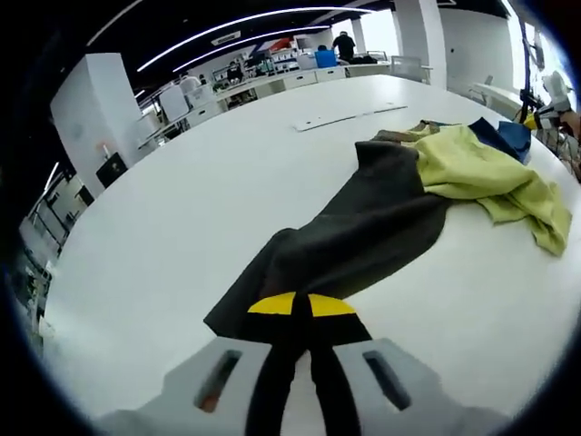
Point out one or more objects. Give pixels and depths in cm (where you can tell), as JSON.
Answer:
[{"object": "crumpled yellow-green cloth garment", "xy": [481, 173]}, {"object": "long dark grey cloth garment", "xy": [364, 227], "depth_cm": 14.2}, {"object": "broad white table", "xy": [182, 209], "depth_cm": 25.9}]

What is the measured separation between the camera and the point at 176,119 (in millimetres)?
1639

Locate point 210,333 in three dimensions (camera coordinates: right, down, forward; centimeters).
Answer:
(-7.3, 9.9, 12.2)

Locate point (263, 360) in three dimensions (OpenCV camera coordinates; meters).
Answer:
(-0.012, 0.052, 0.052)

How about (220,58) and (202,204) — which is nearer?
(202,204)

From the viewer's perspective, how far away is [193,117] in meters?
1.674

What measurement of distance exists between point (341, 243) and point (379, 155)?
122 millimetres

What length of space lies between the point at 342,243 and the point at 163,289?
19.4 cm

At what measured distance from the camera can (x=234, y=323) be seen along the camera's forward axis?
11.3 centimetres

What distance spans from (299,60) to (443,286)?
3159mm

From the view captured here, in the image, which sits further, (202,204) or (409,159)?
(202,204)

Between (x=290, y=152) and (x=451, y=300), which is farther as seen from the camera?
(x=290, y=152)

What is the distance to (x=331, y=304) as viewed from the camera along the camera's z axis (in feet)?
0.319

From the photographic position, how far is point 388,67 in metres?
2.020

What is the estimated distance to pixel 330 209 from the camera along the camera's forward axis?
0.586 ft

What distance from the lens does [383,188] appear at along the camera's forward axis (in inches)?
6.86

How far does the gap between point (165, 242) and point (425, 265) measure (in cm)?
29.7

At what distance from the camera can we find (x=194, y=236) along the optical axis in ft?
0.685
